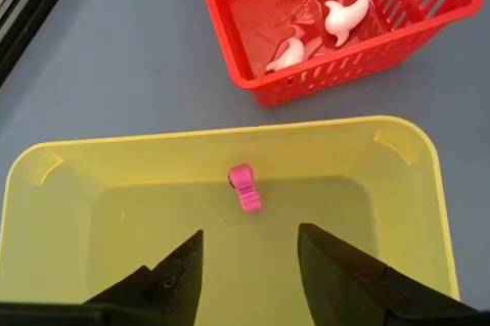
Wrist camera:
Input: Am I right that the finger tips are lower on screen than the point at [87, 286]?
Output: no
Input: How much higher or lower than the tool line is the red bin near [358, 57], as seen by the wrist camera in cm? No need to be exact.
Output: up by 6 cm
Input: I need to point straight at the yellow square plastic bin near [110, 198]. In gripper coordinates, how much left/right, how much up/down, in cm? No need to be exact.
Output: left by 8 cm and down by 3 cm
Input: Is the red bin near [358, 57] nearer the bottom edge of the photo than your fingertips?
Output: no
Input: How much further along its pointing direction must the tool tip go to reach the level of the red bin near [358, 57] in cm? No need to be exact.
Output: approx. 7 cm
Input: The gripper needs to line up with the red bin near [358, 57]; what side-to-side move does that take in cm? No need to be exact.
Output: right by 6 cm
